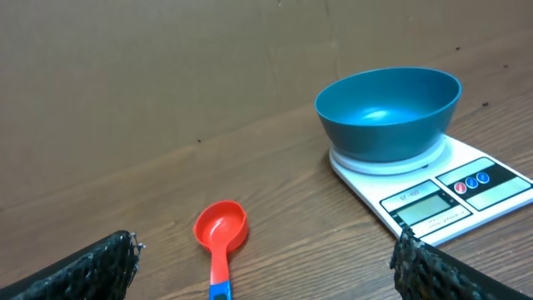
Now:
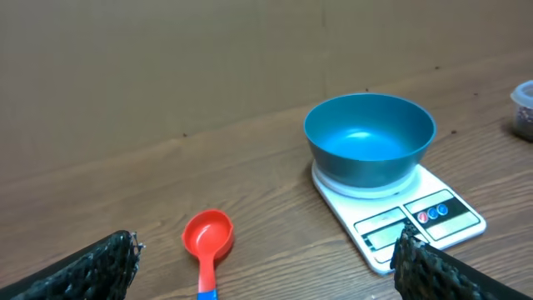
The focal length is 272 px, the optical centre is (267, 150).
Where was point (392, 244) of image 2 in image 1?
[427, 219]
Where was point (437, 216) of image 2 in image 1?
[477, 185]
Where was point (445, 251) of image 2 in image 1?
[493, 223]
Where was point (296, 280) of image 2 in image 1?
[319, 267]
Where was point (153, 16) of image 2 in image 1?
[160, 23]
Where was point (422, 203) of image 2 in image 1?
[458, 173]
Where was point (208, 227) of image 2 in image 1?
[221, 219]
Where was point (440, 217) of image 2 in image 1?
[482, 186]
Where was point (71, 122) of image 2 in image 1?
[89, 135]
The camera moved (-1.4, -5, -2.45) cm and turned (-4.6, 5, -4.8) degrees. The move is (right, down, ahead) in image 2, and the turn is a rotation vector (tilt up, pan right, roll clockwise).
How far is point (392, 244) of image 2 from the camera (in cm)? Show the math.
Same point in image 1: (427, 219)
Lens distortion: small
Without the rotation = (427, 219) rotated by (4.6, -5, 4.8) degrees = (389, 205)
Shift in y = 205 − 244 = -39 px
Pixels from centre = 205 − 150 = 55 px
Depth = (focal length × move down − pixels from centre × move ahead) / shift = (272 × (-5) − 55 × (-2.45)) / (-39) = (-1360 − (-134.75)) / (-39) = -1225.25 / (-39) = 31.4 cm
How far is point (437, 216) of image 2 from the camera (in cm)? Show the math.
Same point in image 1: (477, 185)
Lens distortion: small
Without the rotation = (477, 185) rotated by (4.6, -5, 4.8) degrees = (437, 177)
Shift in y = 177 − 216 = -39 px
Pixels from centre = 177 − 150 = 27 px
Depth = (focal length × move down − pixels from centre × move ahead) / shift = (272 × (-5) − 27 × (-2.45)) / (-39) = (-1360 − (-66.15)) / (-39) = -1293.85 / (-39) = 33.2 cm
